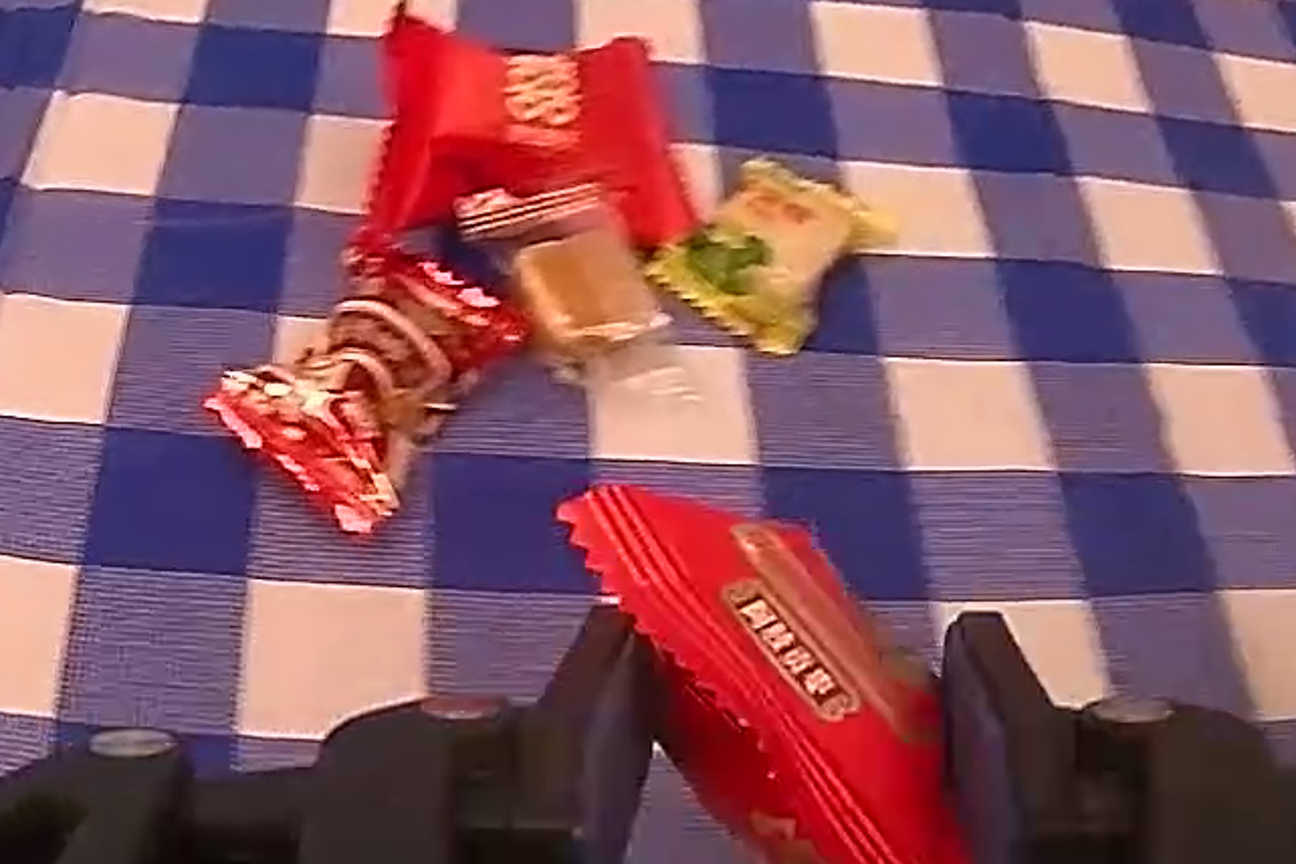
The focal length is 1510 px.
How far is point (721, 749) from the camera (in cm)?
13.5
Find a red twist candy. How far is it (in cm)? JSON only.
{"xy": [362, 382], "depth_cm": 23.2}
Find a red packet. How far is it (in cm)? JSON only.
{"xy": [517, 128], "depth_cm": 26.5}
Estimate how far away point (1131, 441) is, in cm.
28.2
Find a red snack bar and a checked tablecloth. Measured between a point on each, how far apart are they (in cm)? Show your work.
Red snack bar: at (786, 693), depth ≈ 13.5 cm
Checked tablecloth: at (37, 9), depth ≈ 29.0 cm
Gap in the image plane ≈ 18.8 cm
Depth gap = 29.0 - 13.5 = 15.5 cm
Straight-line distance = √(gap in the image plane² + depth gap²) = √(18.8² + 15.5²) = 24.4 cm
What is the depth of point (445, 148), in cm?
25.8
